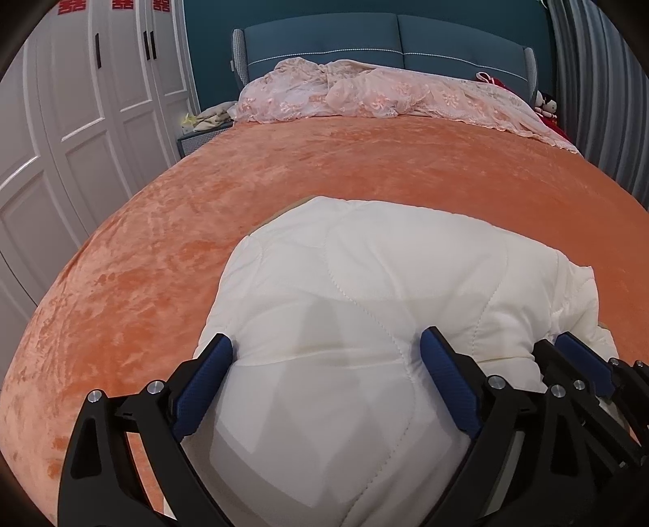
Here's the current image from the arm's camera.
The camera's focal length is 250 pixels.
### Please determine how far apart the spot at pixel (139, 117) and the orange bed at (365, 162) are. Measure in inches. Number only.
51.1

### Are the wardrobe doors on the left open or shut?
The wardrobe doors are shut.

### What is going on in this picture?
Black gripper jaws with blue pads are around a puffy white quilted item above a bed with an orange cover, with a teal headboard, white wardrobe and grey curtain around it.

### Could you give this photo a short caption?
A gripper handles a white quilted bundle over a bed in a bedroom.

